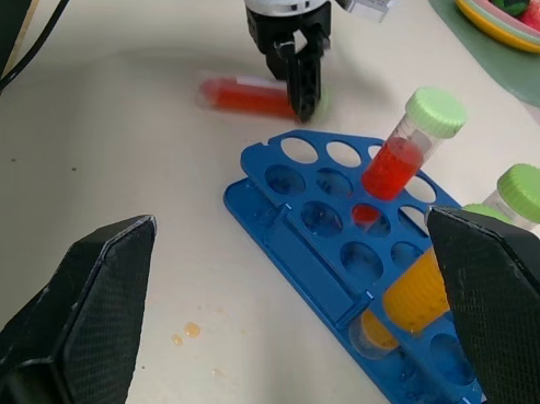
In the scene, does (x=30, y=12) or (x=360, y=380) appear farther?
(x=30, y=12)

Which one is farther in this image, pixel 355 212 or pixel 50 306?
pixel 355 212

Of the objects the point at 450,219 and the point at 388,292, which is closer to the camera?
the point at 450,219

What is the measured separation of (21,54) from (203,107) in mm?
149

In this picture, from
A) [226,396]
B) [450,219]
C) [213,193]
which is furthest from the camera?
[213,193]

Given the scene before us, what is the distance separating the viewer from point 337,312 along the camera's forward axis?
0.25 meters

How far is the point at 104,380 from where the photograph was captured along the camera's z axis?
0.07 meters

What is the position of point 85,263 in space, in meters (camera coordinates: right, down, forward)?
(-0.030, 0.010, 0.070)

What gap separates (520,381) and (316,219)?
0.689ft

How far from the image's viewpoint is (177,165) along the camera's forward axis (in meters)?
0.32

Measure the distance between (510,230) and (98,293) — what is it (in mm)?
73

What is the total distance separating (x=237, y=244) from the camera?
0.952 feet

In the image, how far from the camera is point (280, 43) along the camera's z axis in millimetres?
344

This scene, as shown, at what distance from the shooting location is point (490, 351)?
7.7 cm

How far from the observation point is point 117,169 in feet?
0.97

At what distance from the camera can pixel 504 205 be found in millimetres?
228

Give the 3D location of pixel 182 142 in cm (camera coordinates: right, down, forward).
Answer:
(-6.8, -4.6, 33.3)

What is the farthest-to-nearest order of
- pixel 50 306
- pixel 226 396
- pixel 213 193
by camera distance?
pixel 213 193, pixel 226 396, pixel 50 306

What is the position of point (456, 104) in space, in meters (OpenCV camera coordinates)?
(0.111, -0.058, 0.260)

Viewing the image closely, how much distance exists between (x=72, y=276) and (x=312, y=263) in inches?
7.81

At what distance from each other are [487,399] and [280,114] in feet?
1.08

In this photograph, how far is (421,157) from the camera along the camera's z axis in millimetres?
265

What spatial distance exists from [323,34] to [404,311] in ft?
0.73
